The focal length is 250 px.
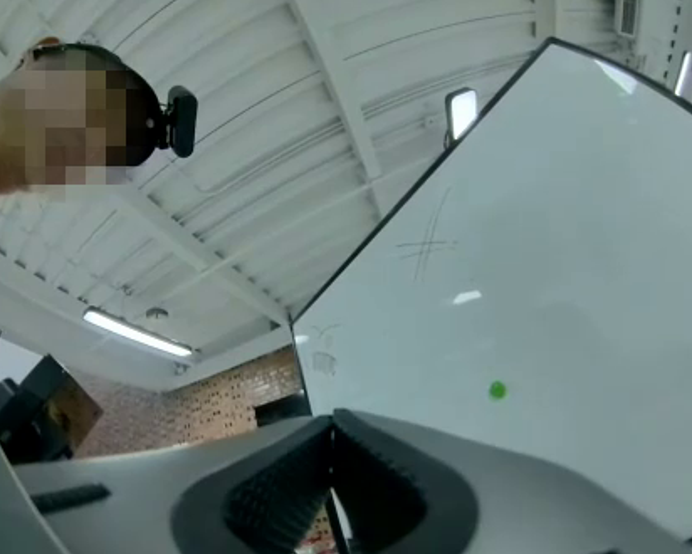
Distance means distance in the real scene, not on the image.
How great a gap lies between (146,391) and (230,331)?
7.141 ft

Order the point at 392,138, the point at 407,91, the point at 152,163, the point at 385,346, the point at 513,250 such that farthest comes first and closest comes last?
1. the point at 392,138
2. the point at 407,91
3. the point at 152,163
4. the point at 385,346
5. the point at 513,250

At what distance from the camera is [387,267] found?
66.0 centimetres

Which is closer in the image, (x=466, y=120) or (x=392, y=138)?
(x=466, y=120)

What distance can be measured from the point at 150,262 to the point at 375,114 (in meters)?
2.195

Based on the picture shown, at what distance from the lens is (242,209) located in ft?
6.128

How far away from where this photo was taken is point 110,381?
3082mm

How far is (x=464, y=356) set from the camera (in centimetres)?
46.0

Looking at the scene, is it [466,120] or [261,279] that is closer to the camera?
[466,120]

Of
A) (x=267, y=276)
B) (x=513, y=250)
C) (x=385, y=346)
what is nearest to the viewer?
(x=513, y=250)

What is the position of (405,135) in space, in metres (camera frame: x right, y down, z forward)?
(0.457, -1.074, 1.766)

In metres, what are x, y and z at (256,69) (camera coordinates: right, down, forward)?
(-0.500, -1.193, 1.170)

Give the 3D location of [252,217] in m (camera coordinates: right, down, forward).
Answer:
(-0.755, -0.489, 1.960)

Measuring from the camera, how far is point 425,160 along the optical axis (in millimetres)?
1788

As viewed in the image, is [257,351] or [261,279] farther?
[257,351]

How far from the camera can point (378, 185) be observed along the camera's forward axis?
1.849m

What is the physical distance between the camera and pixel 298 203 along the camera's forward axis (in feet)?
6.541

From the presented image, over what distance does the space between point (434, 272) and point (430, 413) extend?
305 mm

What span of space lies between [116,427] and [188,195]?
15.549 feet

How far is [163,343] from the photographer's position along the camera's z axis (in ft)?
7.533

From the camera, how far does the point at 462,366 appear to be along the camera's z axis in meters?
0.457

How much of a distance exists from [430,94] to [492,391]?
193.3cm

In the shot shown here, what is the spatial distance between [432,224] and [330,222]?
1.774m
